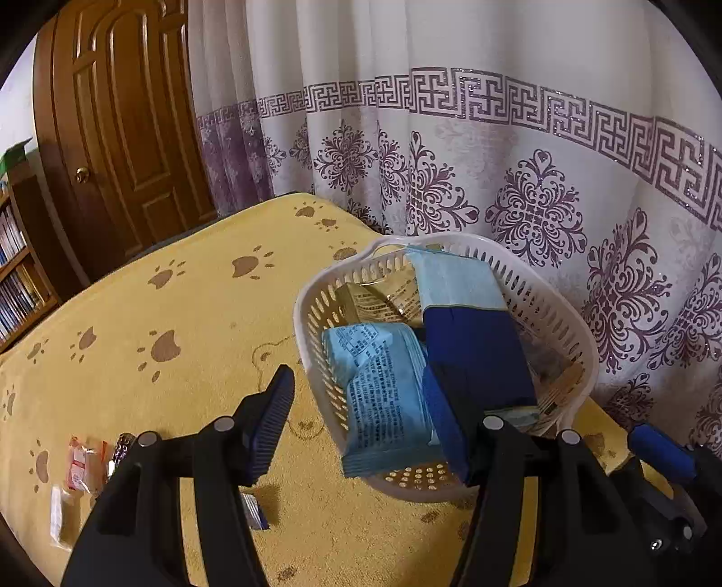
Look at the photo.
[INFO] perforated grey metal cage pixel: Can't see any perforated grey metal cage
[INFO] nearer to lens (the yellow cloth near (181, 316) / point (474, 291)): Point (474, 291)
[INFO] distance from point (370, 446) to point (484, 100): 26.2 cm
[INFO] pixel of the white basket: (307, 312)
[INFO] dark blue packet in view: Yes
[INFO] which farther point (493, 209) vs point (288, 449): Point (493, 209)
